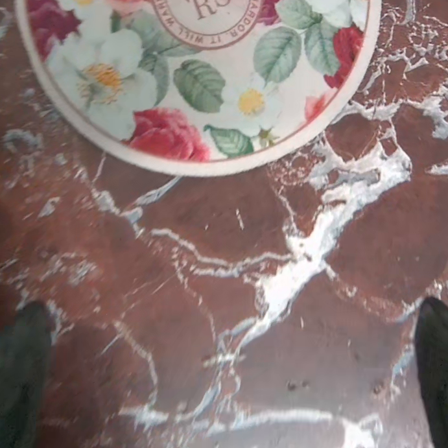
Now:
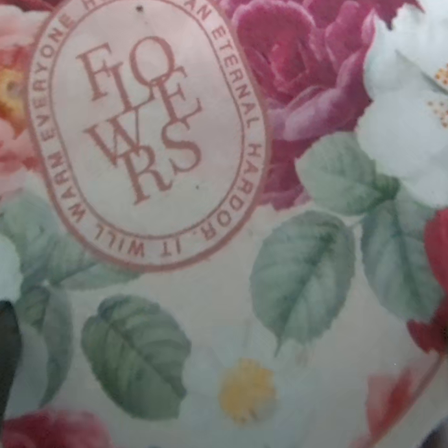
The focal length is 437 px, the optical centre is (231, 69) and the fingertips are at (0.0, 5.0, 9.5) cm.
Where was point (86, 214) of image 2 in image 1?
[174, 23]
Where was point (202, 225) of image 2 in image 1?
[230, 30]
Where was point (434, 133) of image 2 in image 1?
out of view
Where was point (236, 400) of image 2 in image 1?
[246, 105]
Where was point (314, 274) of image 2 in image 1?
[282, 53]
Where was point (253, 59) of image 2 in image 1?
out of view
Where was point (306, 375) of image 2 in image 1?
[277, 96]
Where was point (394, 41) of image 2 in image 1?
out of view
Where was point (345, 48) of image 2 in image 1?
out of view
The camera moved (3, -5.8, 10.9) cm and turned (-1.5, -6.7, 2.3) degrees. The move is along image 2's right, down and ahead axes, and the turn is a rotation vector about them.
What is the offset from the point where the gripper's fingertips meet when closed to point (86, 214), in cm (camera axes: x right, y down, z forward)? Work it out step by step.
Same point in image 1: (174, 23)
Lens distortion: small
With the camera's turn undone = (174, 23) rotated by (1.5, 6.7, -2.3) degrees = (223, 13)
Disparity in y = 13 - 214 = -201 px
Pixels from centre = 13 - 69 = -56 px
Depth = (focal length * move down - pixels from centre * move ahead) / disparity = (437 * (-5.8) - (-56) * 10.9) / (-201) = (-2534.6 - (-610.4)) / (-201) = -1924.2 / (-201) = 9.6 cm
Right of the camera ~ -3.2 cm
Down from the camera ~ 3.0 cm
Offset = (right, down, depth) - fingertips = (-3.2, 3.0, 9.6) - (0.0, 5.0, 9.5) = (-3.2, -2.0, 0.1) cm
If I closed now, would that point be between the fingertips? no
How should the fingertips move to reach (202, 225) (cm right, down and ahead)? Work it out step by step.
Same point in image 1: (230, 30)
Lens distortion: small
With the camera's turn undone = (230, 30) rotated by (1.5, 6.7, -2.3) degrees = (280, 17)
Disparity in y = 17 - 225 = -208 px
Pixels from centre = 17 - 69 = -52 px
Depth = (focal length * move down - pixels from centre * move ahead) / disparity = (437 * (-5.8) - (-52) * 10.9) / (-208) = (-2534.6 - (-566.8)) / (-208) = -1967.8 / (-208) = 9.5 cm
Right of the camera ~ -0.6 cm
Down from the camera ~ 3.2 cm
Offset = (right, down, depth) - fingertips = (-0.6, 3.2, 9.5) - (0.0, 5.0, 9.5) = (-0.6, -1.8, 0.0) cm
If I closed now, would that point be between the fingertips? maybe
